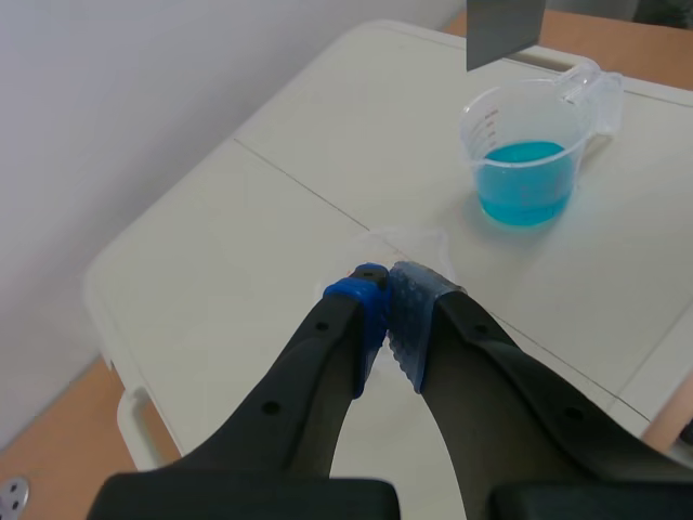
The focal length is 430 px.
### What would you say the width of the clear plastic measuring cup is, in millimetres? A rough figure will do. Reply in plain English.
I'd estimate 99 millimetres.

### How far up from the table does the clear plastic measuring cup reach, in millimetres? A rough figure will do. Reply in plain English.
It's 81 millimetres tall.

